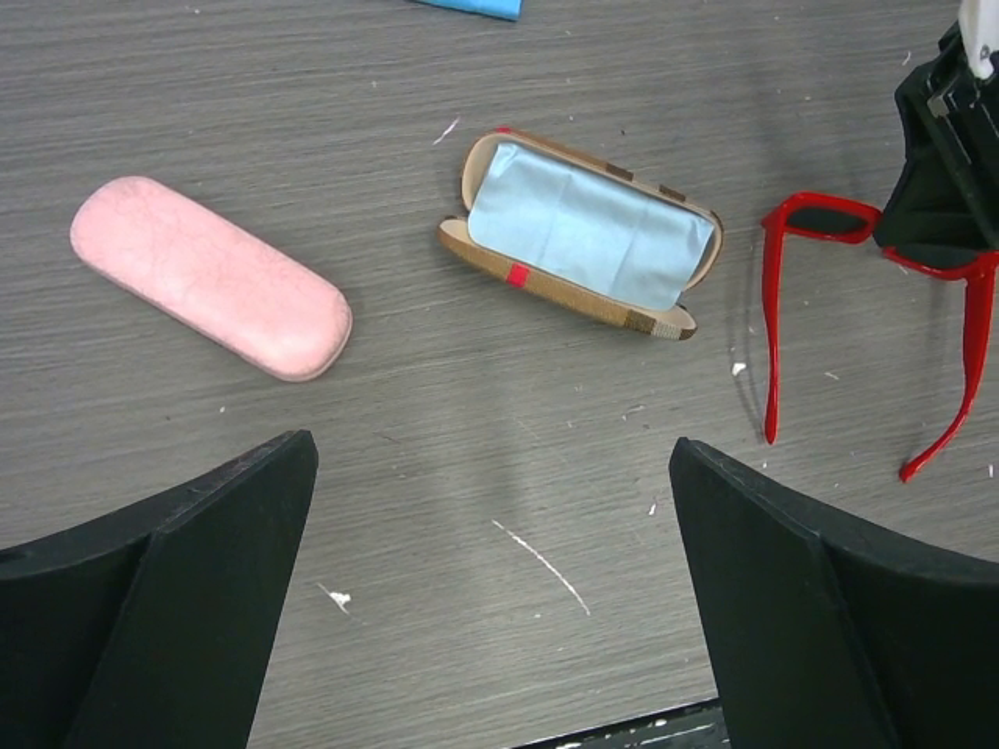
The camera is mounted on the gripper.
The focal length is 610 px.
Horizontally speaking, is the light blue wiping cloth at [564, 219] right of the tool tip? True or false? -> True
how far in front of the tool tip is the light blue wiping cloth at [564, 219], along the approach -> 22.3 cm
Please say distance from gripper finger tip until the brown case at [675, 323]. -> 21.7 cm
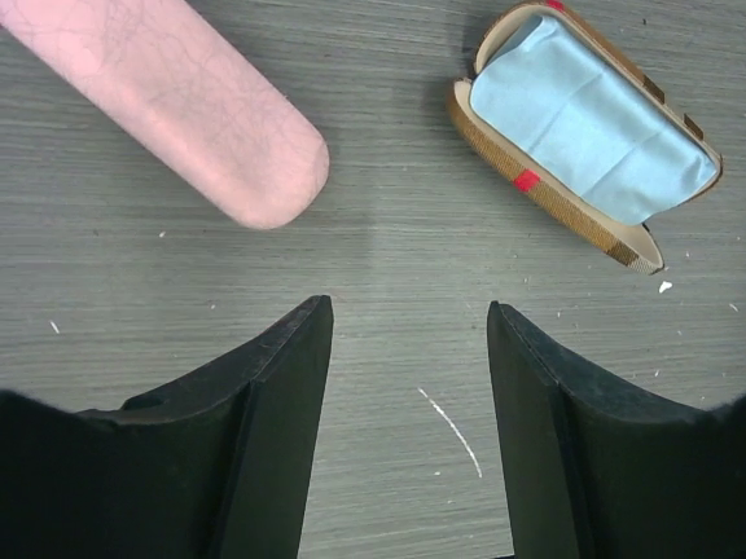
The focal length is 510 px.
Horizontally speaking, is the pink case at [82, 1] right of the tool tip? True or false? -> False
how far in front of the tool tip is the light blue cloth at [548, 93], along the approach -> 15.9 cm
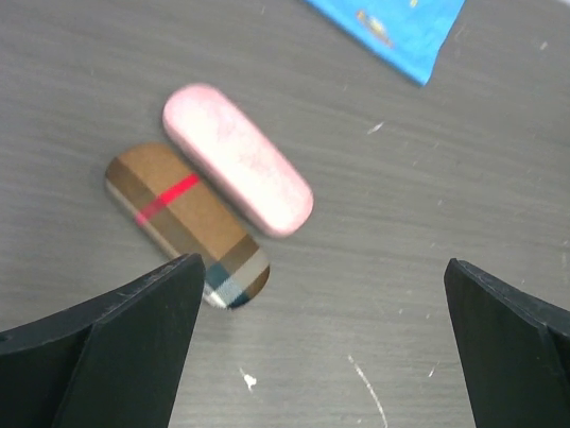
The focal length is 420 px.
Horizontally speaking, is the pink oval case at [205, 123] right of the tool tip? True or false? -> False
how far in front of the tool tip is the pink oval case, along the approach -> 20.5 cm
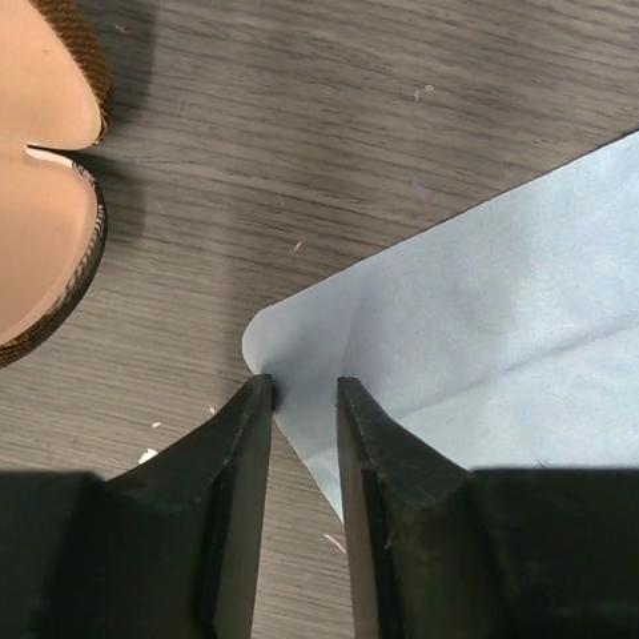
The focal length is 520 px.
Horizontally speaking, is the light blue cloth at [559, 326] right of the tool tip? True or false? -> True
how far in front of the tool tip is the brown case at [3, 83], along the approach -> 3.5 cm
